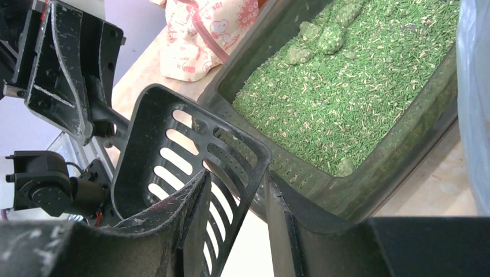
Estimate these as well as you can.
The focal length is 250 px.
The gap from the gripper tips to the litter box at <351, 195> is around 0.112 metres.
